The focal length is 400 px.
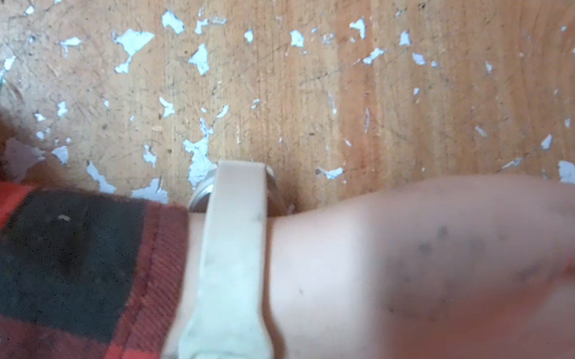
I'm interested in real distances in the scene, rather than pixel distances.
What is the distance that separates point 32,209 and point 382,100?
0.12 metres

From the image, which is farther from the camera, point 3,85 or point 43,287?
point 3,85

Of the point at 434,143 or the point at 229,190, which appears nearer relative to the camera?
the point at 229,190

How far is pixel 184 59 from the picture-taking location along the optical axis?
137 mm

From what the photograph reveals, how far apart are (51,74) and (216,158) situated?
0.205 ft

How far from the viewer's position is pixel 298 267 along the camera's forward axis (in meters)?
0.10

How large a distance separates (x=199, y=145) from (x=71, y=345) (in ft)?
0.23

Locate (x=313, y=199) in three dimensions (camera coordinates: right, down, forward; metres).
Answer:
(0.008, 0.006, 0.144)

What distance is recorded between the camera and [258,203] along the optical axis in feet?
0.35

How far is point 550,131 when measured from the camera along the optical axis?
16.5 cm

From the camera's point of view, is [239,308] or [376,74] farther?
[376,74]

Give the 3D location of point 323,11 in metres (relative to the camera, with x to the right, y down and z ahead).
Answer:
(0.012, -0.057, 0.149)

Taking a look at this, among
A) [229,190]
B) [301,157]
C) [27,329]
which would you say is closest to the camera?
[27,329]

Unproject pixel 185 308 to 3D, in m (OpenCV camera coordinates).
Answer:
(-0.025, 0.029, 0.094)

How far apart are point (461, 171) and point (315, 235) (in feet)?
0.25

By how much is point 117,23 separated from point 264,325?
4.17 inches

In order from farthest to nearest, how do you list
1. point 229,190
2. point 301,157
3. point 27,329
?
1. point 301,157
2. point 229,190
3. point 27,329

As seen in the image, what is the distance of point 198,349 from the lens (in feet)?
0.28

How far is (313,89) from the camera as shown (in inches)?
5.76

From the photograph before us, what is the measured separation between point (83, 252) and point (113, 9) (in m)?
0.09

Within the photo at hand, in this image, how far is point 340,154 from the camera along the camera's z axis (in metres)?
0.15

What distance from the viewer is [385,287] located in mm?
106

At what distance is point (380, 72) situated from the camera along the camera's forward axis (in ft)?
0.50
